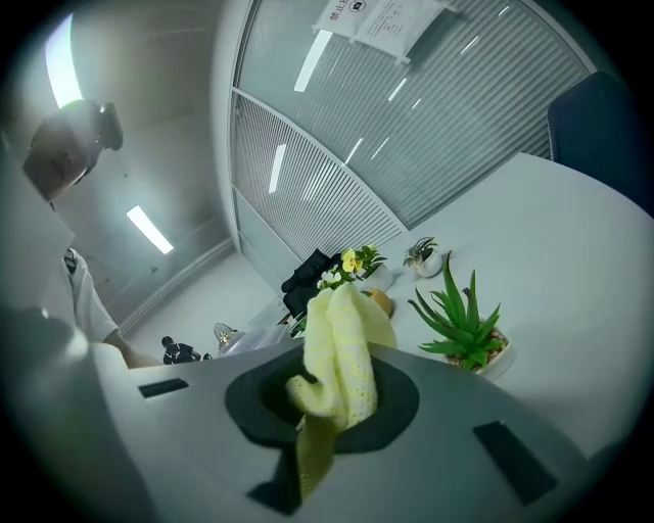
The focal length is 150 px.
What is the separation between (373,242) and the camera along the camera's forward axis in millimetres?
909

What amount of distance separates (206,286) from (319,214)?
3.46 m

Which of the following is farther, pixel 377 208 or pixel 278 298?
pixel 278 298

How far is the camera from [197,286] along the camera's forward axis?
2.96 metres

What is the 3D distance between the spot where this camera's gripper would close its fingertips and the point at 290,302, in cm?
176.2

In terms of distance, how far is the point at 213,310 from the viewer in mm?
2909

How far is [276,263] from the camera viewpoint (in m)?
2.24

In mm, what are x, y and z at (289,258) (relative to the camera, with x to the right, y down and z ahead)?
(-423, -8, 1835)

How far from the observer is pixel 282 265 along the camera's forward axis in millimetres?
2117

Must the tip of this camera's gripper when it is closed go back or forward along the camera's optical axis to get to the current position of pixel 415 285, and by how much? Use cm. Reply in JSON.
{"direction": "forward", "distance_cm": 20.9}

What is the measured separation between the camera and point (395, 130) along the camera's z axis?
0.48 meters

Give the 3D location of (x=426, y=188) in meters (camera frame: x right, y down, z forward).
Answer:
(0.434, -0.303, 0.553)

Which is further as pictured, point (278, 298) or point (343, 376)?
point (278, 298)

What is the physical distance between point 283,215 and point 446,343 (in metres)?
1.45

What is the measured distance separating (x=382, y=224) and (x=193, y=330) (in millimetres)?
4058

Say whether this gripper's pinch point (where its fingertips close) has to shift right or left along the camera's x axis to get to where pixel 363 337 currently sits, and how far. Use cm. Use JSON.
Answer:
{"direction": "right", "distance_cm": 3.0}

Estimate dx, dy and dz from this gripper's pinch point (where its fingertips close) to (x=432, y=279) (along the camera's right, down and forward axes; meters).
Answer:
(0.229, -0.012, 0.172)

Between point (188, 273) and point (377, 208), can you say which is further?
point (188, 273)

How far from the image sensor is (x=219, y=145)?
1.34 m

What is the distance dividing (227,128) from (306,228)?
127.4 centimetres

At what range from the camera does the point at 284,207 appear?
1.29 metres

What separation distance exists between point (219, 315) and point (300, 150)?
140.57 inches

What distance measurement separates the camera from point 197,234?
2.63 meters

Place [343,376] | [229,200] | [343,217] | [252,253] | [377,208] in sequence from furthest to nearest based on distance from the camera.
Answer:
[252,253], [229,200], [343,217], [377,208], [343,376]

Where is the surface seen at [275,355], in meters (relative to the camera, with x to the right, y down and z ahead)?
(-0.026, 0.051, 0.072)

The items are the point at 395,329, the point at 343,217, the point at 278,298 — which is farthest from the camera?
the point at 278,298

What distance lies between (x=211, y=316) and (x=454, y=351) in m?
3.98
